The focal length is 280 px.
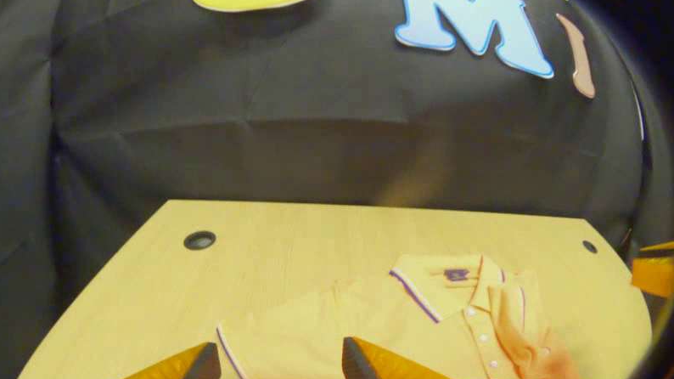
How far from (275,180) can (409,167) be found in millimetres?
285

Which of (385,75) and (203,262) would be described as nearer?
(203,262)

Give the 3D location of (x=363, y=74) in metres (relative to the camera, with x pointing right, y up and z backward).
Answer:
(0.063, 0.259, -0.497)

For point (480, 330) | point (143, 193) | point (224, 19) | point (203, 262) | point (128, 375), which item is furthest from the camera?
point (143, 193)

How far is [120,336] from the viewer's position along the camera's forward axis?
191 millimetres

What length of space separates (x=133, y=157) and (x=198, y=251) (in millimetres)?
369

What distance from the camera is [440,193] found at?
589 millimetres

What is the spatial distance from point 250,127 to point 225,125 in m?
0.055

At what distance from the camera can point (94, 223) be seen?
564 millimetres

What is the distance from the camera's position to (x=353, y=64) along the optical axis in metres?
0.491

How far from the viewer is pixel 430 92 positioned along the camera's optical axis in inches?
20.05

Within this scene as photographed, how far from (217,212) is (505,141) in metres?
0.667

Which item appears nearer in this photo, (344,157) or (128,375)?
(128,375)

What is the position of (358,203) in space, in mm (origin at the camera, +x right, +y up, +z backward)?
(47, -33, -587)

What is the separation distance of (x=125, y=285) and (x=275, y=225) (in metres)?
0.282

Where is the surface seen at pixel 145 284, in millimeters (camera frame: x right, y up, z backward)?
(-260, -145, -284)

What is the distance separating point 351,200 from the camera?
58.3 cm

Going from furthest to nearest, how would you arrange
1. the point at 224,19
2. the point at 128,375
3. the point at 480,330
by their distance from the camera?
the point at 224,19, the point at 480,330, the point at 128,375

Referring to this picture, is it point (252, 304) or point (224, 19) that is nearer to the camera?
point (252, 304)

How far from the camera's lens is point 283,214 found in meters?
0.515

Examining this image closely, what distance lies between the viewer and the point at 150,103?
0.485 m

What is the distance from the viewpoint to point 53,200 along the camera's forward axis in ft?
1.572

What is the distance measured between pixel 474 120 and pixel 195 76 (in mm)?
602
